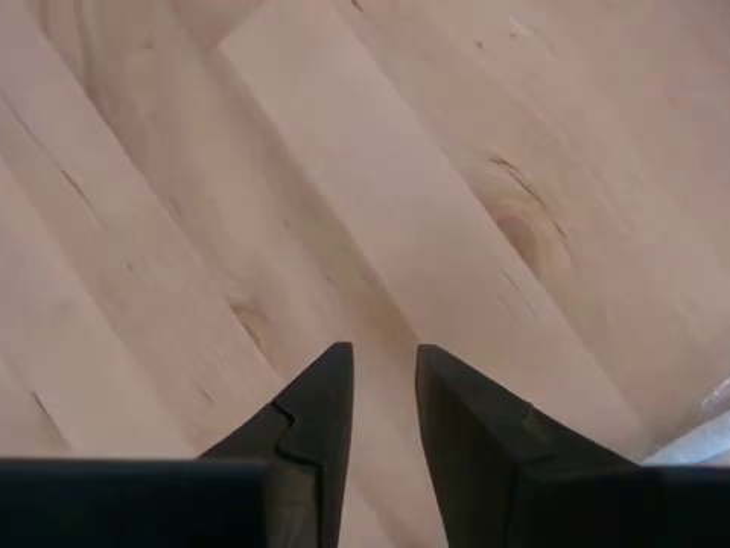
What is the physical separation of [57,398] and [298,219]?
0.123 m

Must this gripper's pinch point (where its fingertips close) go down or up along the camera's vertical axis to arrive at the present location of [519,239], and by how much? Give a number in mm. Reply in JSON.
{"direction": "up", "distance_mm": 30}

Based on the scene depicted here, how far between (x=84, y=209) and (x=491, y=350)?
159 millimetres

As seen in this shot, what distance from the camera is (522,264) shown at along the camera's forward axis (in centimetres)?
16.1

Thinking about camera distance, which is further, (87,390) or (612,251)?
(87,390)

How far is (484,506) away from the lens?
69 mm

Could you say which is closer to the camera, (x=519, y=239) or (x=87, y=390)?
(x=519, y=239)

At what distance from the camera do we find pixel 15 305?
0.633 ft

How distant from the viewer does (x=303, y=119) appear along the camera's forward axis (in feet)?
0.556

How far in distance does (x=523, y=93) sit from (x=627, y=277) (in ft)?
0.216

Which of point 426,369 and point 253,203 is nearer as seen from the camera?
point 426,369

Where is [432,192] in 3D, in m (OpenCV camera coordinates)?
(0.022, -0.027, 0.164)

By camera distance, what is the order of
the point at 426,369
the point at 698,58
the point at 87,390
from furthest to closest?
the point at 87,390 > the point at 698,58 > the point at 426,369

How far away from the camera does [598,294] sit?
0.517 feet

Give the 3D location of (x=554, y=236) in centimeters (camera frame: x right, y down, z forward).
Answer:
(6.0, -1.2, 15.9)

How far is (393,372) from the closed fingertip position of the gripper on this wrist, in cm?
6.2

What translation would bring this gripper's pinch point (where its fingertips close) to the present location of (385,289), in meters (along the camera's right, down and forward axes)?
(0.000, -0.014, 0.059)

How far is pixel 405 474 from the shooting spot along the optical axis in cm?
17.1

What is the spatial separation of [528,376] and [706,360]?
0.052m

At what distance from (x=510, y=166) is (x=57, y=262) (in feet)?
0.565

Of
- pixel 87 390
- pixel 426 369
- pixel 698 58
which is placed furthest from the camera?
pixel 87 390

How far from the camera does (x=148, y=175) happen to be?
18.0 centimetres

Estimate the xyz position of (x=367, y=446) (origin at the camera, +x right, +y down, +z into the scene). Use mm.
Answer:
(1, 60, 172)

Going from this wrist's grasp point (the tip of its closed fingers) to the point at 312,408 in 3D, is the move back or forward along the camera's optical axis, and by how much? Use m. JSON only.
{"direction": "back", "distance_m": 0.037}

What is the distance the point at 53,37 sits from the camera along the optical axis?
0.184 m

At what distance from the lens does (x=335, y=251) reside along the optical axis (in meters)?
0.170

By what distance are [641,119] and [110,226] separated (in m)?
0.186
